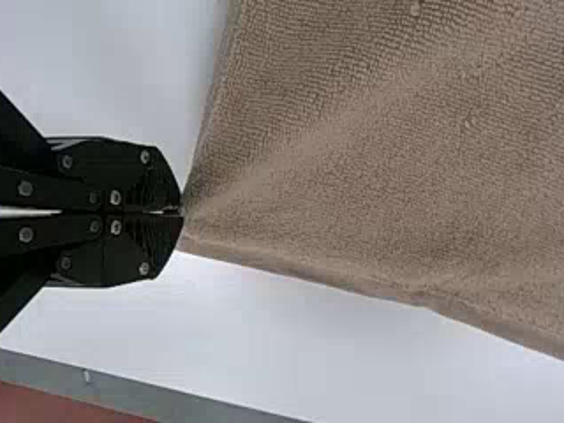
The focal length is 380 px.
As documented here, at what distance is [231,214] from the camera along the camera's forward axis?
0.718ft

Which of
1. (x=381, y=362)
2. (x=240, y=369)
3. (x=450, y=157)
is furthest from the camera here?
(x=240, y=369)

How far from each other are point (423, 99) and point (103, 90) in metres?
0.171

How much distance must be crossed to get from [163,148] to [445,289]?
188mm

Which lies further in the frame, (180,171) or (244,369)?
(244,369)

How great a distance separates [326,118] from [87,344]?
0.913 ft

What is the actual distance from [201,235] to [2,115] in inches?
4.83

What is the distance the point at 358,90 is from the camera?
17.0 centimetres

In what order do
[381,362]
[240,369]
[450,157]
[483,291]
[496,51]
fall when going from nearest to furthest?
[496,51] → [450,157] → [483,291] → [381,362] → [240,369]

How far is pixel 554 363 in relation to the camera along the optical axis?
0.231 metres

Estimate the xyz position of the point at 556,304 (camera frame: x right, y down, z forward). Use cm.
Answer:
(16.2, 5.5, 21.4)

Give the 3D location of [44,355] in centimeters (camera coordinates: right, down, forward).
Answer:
(-20.5, 12.5, 34.6)

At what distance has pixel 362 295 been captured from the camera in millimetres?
240

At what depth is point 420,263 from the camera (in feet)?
0.712

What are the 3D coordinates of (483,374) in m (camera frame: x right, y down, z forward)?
(0.136, 0.110, 0.247)

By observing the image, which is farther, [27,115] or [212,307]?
[212,307]

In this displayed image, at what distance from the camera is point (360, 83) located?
16.8 cm

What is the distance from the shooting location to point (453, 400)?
0.263 metres

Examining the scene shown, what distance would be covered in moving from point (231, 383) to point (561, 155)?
274 millimetres

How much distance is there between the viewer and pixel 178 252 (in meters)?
0.259

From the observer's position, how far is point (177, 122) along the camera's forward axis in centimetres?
21.6

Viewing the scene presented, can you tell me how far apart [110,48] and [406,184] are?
171 millimetres

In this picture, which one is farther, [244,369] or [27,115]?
[244,369]
